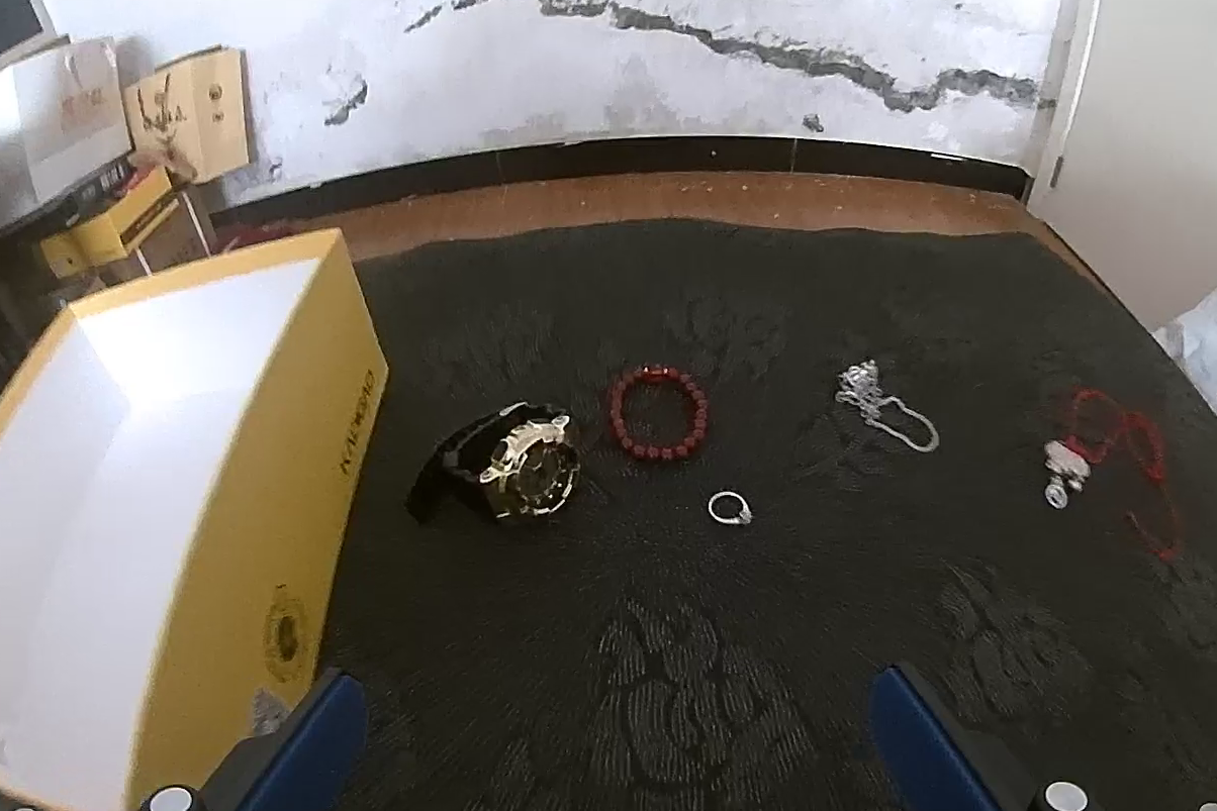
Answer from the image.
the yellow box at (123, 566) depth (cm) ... 29.2
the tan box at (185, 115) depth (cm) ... 103.1
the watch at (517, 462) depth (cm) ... 27.8
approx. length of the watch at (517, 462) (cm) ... 7.7
